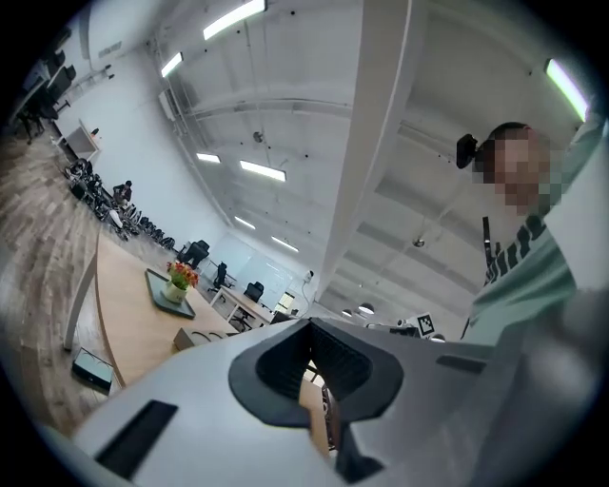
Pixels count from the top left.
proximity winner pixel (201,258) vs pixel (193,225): Pixel (201,258)
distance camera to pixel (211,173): 4.5 m
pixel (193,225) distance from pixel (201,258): 3.0 m
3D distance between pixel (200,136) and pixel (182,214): 2.9 m
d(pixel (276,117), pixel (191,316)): 3.4 m
